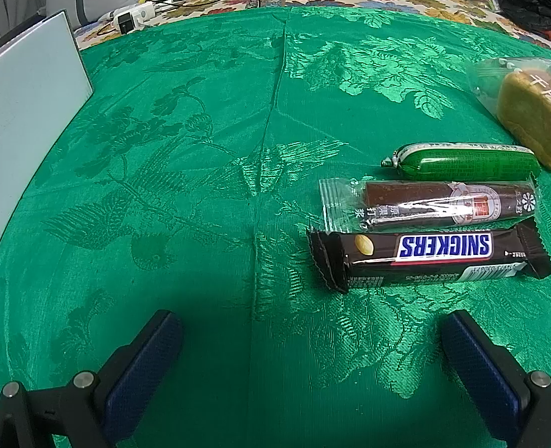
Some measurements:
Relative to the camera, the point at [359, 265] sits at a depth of 105 mm.
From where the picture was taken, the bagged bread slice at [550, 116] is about 126 mm away.
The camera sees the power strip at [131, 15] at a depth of 640 mm.
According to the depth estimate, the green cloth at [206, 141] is 182 mm from the camera.
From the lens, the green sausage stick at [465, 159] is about 127 mm away.
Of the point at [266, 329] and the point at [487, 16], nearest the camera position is the point at [266, 329].
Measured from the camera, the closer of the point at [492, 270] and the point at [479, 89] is the point at [492, 270].
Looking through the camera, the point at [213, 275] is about 128 mm away.
